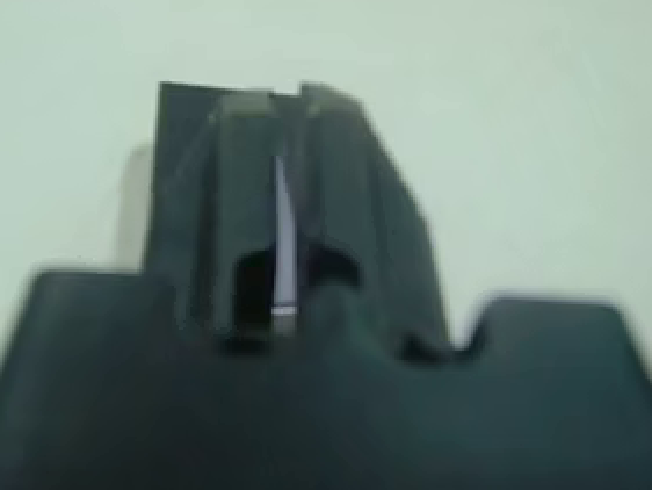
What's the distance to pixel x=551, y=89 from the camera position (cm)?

33.5 centimetres

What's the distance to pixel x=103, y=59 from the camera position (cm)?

27.0 centimetres

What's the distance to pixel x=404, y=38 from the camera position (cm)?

34.6 centimetres

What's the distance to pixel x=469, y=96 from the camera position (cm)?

31.2 centimetres

